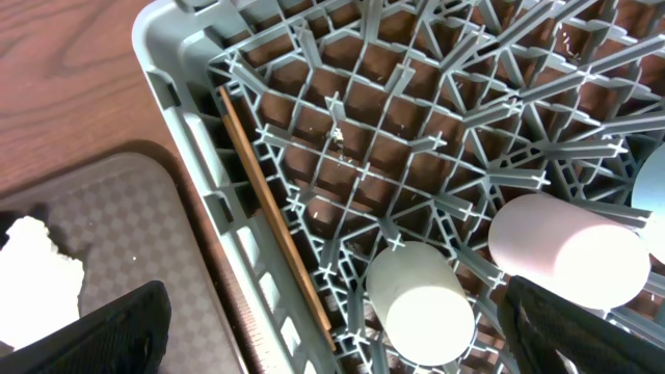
Express the white cup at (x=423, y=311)'s location in a fingertip-centered frame whose axes match the camera (x right, y up, z backward). Units: meters. Answer: [0.062, -0.047, -0.125]
